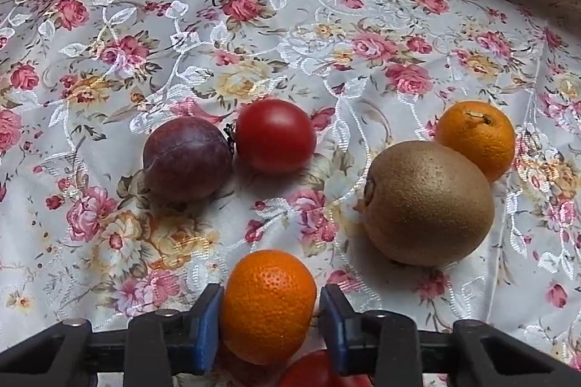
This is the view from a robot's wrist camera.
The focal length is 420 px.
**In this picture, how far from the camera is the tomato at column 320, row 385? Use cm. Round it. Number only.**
13

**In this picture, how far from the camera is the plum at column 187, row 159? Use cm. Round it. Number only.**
16

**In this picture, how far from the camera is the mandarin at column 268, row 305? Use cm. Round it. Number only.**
12

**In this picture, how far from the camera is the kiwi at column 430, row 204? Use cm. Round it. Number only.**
15

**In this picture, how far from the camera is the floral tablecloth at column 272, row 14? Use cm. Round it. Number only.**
23

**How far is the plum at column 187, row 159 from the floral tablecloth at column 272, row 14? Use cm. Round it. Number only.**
12

